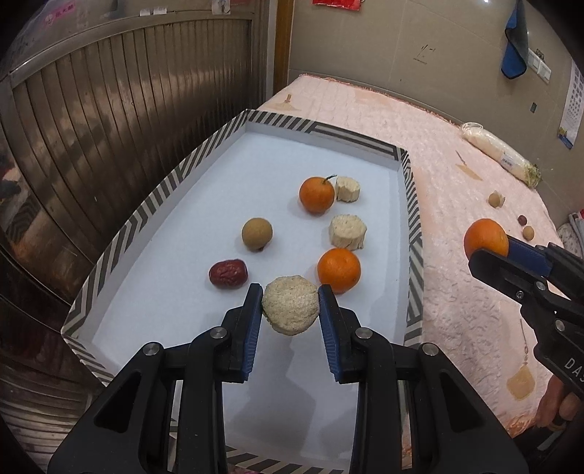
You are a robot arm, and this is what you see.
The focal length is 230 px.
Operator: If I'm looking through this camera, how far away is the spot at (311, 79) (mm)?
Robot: 536 millimeters
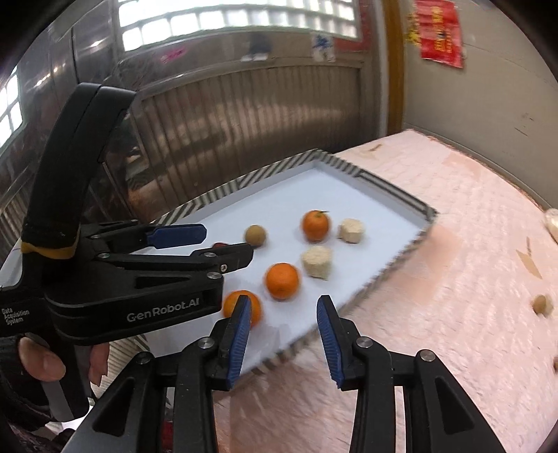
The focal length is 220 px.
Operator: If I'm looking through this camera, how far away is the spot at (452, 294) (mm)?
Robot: 165 millimeters
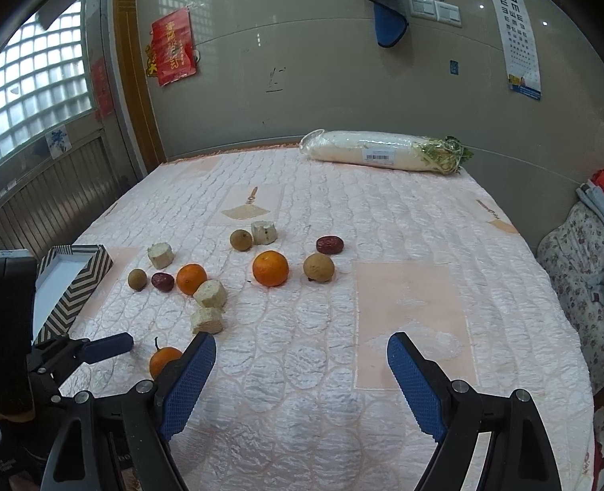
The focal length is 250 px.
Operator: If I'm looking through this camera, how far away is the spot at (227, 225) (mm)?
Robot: 328 millimeters
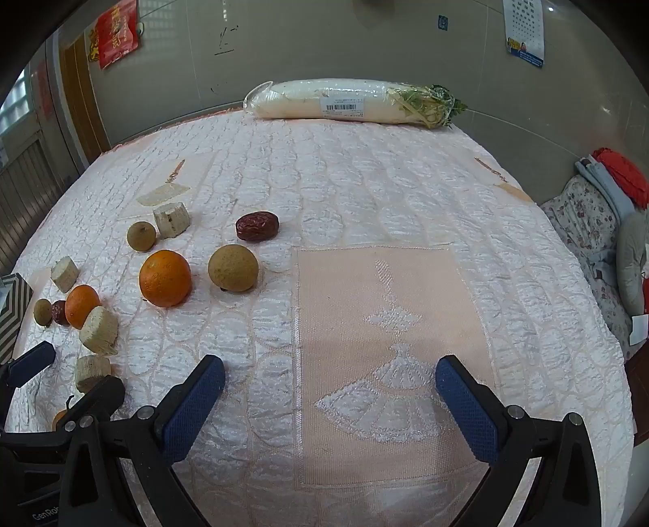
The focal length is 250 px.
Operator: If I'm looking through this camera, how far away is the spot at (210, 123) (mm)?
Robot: 357 millimeters
